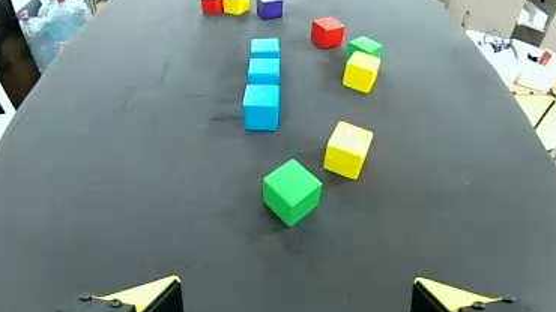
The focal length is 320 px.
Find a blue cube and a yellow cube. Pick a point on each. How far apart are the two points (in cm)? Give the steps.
Blue cube: at (262, 99), depth: about 27.2 cm
Yellow cube: at (349, 144), depth: about 24.6 cm
Gap in the image plane: about 8.3 cm
Depth gap = 27.2 - 24.6 = 2.6 cm
Total distance = sqrt(gap in the image plane^2 + depth gap^2) = sqrt(8.3^2 + 2.6^2) = 8.7 cm
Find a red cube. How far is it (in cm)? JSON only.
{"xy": [326, 29], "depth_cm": 36.4}
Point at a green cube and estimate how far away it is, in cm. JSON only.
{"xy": [292, 191], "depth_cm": 21.6}
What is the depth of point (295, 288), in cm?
20.2
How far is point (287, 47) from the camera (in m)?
0.385
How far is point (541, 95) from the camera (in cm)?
180.1
